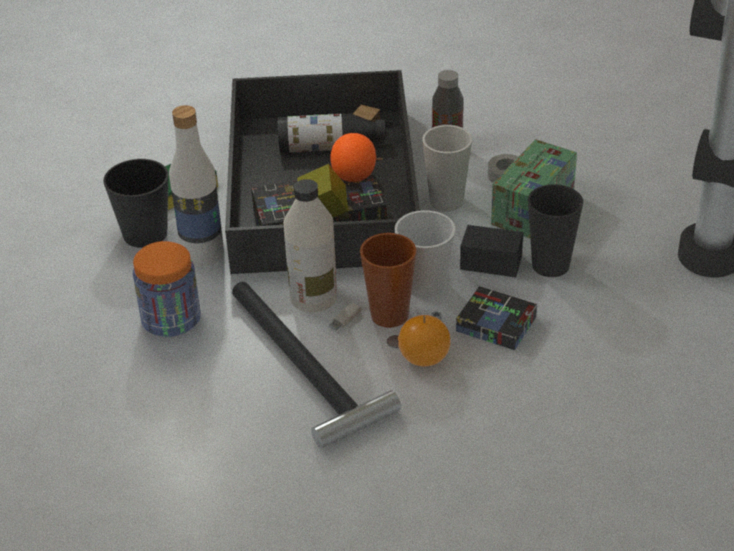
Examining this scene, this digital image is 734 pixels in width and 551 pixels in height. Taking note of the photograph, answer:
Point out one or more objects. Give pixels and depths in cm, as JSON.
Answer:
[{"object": "jar", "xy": [166, 289], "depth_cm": 172.5}]

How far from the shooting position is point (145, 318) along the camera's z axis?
1767mm

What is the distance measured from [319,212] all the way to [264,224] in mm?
178

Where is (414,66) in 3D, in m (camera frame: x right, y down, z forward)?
(0.078, -0.343, 2.275)

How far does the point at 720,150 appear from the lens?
173.0 centimetres

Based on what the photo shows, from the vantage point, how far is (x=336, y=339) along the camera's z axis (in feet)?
5.805

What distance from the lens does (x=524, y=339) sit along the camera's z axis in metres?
1.759

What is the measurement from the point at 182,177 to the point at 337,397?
37.1 cm

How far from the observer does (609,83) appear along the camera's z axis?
2.218 meters

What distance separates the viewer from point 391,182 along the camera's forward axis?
202.3 cm

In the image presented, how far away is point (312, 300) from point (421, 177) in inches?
13.06

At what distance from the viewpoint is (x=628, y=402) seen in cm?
166.8

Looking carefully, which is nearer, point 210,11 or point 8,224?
point 8,224

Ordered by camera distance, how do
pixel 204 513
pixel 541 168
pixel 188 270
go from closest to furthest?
pixel 204 513 → pixel 188 270 → pixel 541 168

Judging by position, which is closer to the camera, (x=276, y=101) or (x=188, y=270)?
(x=188, y=270)

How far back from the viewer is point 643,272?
1855mm

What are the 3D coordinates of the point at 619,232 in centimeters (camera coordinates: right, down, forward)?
(35.1, -6.0, 192.3)

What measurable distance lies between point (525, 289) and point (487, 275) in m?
0.058
